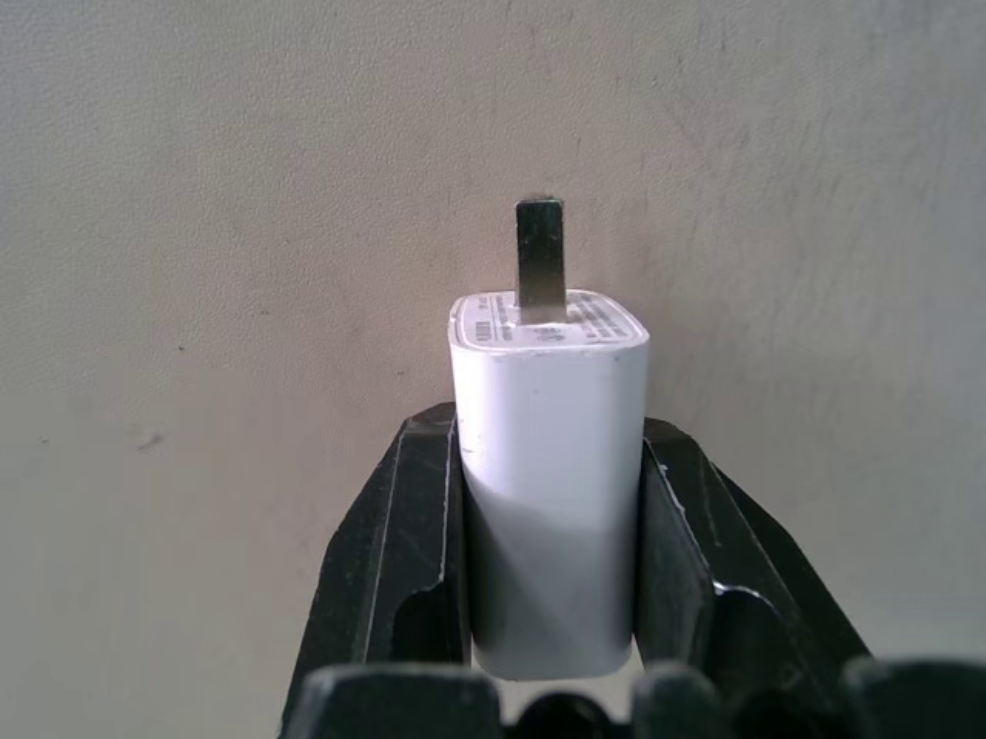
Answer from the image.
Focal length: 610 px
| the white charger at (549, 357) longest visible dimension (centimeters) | 6.2 |
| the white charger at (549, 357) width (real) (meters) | 0.022 |
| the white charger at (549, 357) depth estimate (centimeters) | 6.7 |
